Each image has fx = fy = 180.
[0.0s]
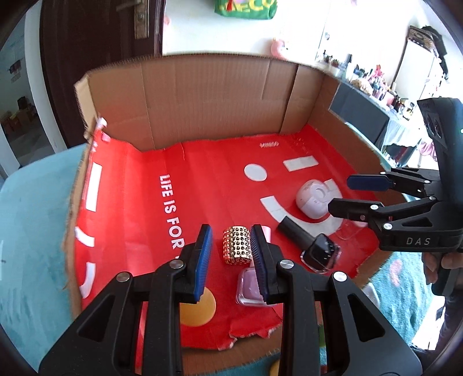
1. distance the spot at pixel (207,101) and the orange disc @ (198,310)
Approx. 232 millimetres.
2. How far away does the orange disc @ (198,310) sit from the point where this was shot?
Approx. 112 millimetres.
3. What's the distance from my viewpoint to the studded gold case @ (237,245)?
Approx. 145 millimetres.
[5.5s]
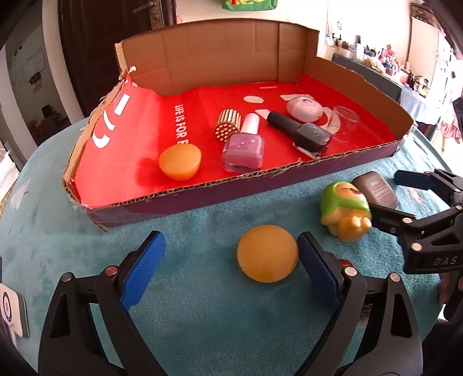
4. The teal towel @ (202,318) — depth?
Approx. 85 millimetres.
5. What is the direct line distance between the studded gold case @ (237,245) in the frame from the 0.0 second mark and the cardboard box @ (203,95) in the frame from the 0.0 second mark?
Approx. 183 millimetres.
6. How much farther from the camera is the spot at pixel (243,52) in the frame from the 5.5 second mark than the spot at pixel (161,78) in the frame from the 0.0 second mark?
89 millimetres.
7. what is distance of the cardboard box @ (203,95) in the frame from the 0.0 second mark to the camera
Approx. 209 millimetres.
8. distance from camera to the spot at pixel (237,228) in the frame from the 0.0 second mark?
Approx. 154 millimetres.
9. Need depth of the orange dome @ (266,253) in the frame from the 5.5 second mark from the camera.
Approx. 97 millimetres.
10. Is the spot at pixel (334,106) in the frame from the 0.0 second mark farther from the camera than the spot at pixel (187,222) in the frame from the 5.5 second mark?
Yes.
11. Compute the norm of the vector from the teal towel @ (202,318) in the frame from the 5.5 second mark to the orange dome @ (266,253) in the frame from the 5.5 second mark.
Approx. 57 millimetres.
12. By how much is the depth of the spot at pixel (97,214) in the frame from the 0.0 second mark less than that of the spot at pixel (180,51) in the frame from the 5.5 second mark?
99 millimetres.
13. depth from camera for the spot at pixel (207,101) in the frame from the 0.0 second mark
Approx. 218 millimetres.
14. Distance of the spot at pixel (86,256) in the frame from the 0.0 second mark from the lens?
Approx. 101 millimetres.
